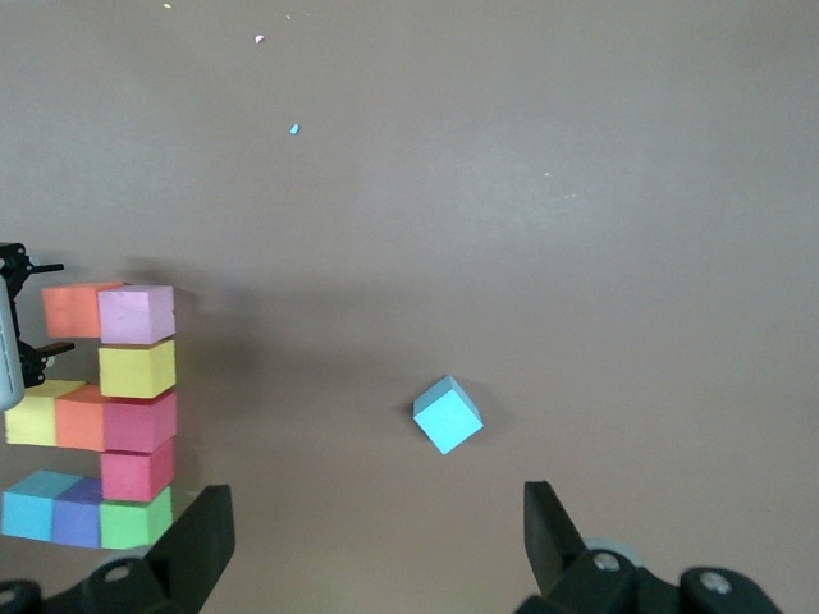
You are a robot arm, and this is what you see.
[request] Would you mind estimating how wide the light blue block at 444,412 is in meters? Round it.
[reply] 0.06 m
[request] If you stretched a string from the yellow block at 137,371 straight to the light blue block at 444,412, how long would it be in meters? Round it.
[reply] 0.36 m
